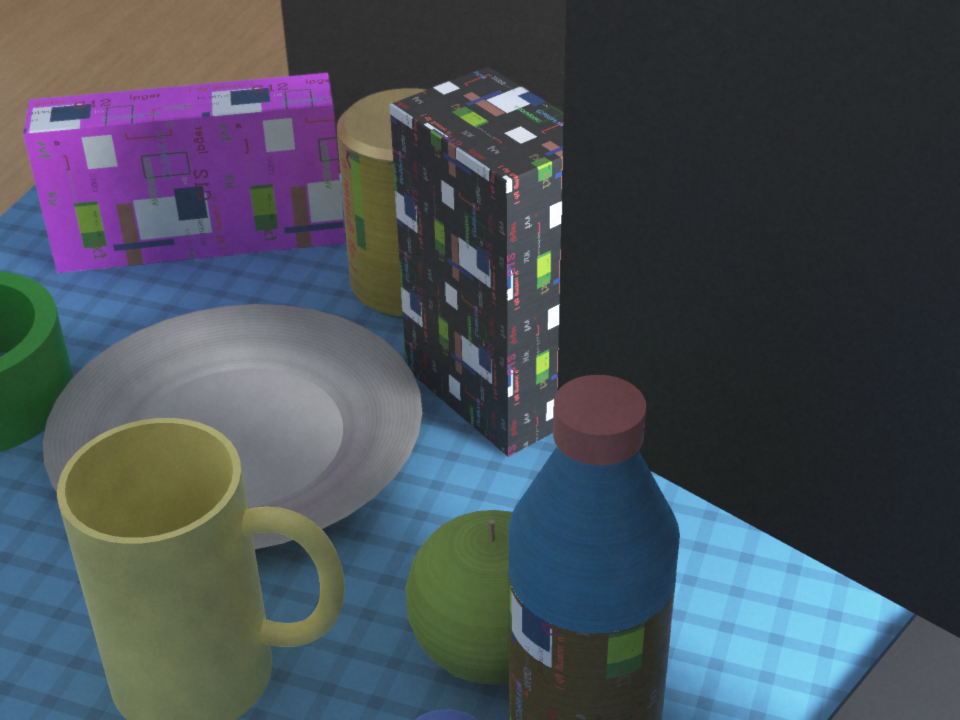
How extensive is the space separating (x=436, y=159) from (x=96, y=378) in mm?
228

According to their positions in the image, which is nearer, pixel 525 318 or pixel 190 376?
pixel 525 318

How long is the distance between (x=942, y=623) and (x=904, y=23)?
0.23 meters

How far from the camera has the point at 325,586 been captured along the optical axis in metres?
0.59

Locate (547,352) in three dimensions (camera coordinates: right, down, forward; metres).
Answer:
(0.033, -0.004, 0.712)

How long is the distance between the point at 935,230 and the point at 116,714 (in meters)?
0.39

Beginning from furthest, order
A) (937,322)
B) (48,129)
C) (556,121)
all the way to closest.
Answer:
(48,129) → (556,121) → (937,322)

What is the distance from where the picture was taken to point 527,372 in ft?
2.33

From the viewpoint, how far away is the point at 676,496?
71.3cm

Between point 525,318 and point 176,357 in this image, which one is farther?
point 176,357

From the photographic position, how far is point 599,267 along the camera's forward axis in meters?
0.57

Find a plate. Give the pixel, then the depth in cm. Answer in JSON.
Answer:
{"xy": [267, 394], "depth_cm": 77.1}

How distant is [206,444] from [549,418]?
0.692ft

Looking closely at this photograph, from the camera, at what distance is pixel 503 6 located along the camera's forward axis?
46.74 inches

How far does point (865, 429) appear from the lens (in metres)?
0.52

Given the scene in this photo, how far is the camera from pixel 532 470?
0.73 metres

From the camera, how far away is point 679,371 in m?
0.57

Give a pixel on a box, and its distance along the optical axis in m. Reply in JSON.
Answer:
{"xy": [481, 250], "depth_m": 0.674}

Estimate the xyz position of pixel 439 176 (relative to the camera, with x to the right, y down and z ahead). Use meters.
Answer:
(-0.019, -0.085, 0.678)
